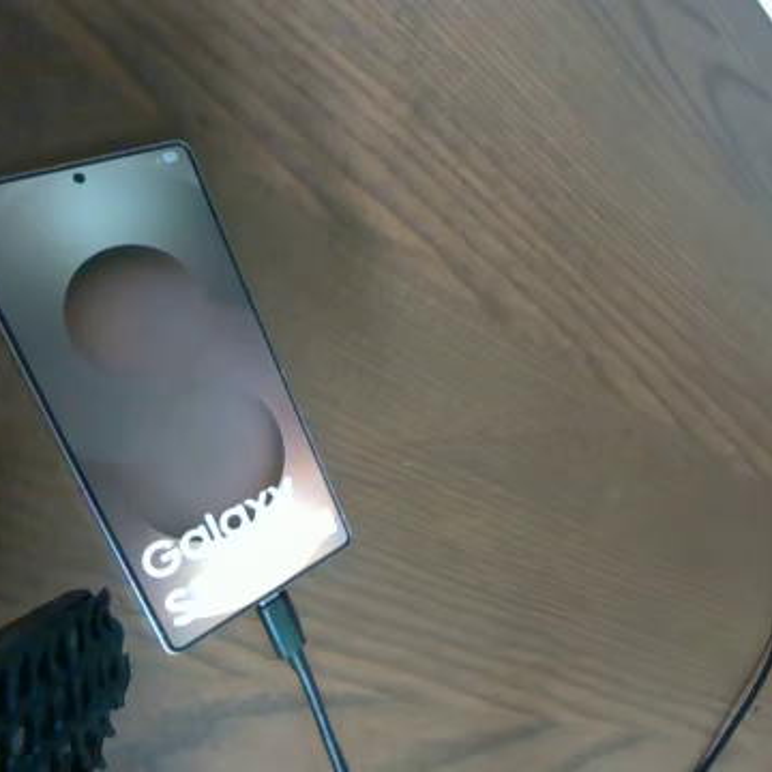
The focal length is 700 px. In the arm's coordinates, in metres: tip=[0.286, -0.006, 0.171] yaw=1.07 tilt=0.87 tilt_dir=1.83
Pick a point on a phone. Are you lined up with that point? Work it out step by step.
Phone: pixel (91, 239)
Spot straight below the gripper: (116, 523)
Error right in the picture ≈ -0.015 m
Error up in the picture ≈ 0.092 m
Picture right, in the arm's axes = (cos(yaw), sin(yaw)) = (cos(1.07), sin(1.07)) = (0.480, 0.877)
Picture up, in the arm's axes = (-sin(yaw), cos(yaw)) = (-0.877, 0.480)
Move = error right × picture right + error up × picture up = -0.015 × (0.480, 0.877) + 0.092 × (-0.877, 0.480) = (-0.088, 0.031) m
Target = tip + move = (0.286, -0.006) + (-0.088, 0.031) = (0.198, 0.025) m
Length of the move = √((-0.088)² + 0.031²) = 0.093 m
Lined up (within 0.02 m)? 0.093 ≥ 0.02, so no
